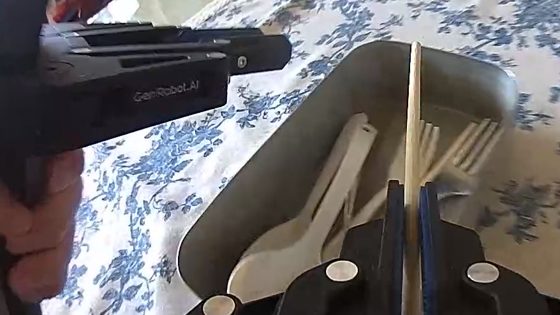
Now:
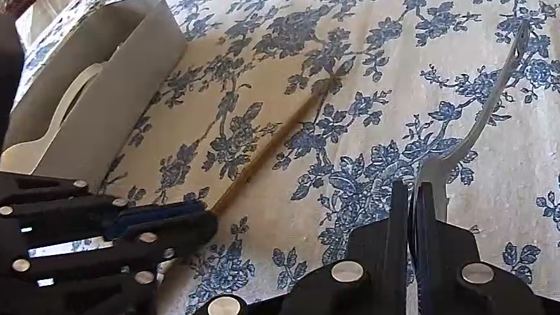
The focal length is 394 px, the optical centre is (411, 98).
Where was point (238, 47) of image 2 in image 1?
out of view
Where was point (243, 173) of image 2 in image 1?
out of view
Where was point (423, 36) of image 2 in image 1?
out of view
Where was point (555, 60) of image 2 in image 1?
out of view
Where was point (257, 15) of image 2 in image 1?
out of view
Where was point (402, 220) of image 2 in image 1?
on the gripper
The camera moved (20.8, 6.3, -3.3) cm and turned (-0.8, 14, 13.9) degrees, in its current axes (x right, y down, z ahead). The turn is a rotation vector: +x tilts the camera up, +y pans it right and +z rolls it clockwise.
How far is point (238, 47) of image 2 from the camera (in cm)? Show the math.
Same point in image 1: out of view, so can't triangulate
Estimated depth: about 29.7 cm
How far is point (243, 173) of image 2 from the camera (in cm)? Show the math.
Same point in image 1: out of view, so can't triangulate
Estimated depth: about 20.8 cm
